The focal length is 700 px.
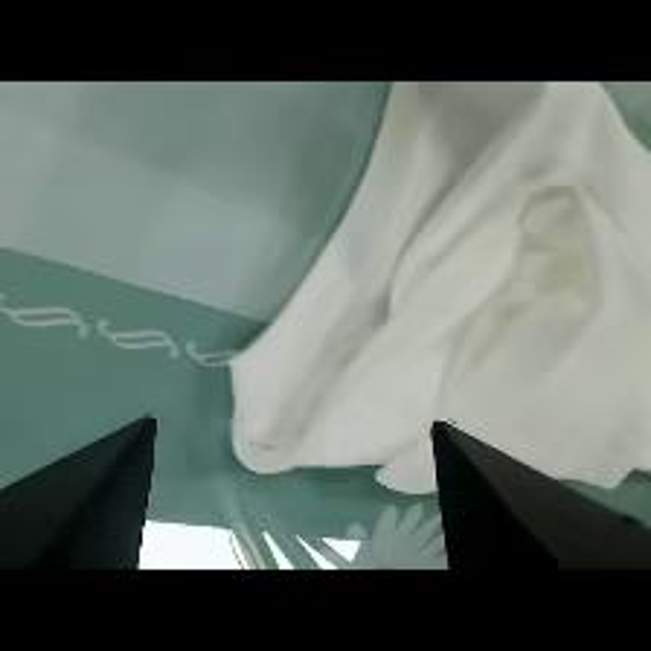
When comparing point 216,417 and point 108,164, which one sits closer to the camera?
point 108,164

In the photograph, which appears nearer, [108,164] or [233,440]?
[108,164]

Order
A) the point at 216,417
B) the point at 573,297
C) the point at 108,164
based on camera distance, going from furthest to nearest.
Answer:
the point at 573,297, the point at 216,417, the point at 108,164

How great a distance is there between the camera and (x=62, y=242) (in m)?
0.229

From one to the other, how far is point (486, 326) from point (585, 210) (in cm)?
7.5

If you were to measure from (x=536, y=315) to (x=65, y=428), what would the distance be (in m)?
0.238

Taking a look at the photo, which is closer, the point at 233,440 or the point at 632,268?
the point at 233,440

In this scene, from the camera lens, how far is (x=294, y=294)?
28.2cm

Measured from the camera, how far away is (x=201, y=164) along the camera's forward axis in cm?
24.1

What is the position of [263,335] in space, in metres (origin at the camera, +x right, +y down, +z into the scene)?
(-0.016, 0.000, 0.280)

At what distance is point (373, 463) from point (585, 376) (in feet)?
0.498

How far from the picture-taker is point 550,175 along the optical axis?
0.321m

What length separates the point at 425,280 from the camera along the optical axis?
0.312m

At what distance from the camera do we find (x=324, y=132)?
0.845ft

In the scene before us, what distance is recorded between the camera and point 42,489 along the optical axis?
3.37 inches

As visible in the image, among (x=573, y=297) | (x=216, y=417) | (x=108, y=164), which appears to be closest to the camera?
(x=108, y=164)

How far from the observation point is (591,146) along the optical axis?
0.324 metres

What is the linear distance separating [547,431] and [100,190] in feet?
0.971

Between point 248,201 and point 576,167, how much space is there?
16.7 centimetres

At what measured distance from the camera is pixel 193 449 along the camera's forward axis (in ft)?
0.942

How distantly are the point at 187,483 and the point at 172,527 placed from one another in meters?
0.022

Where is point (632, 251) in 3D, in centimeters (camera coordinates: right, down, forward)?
(17.8, -4.6, 37.8)

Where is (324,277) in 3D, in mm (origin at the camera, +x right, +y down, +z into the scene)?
(8, -24, 285)
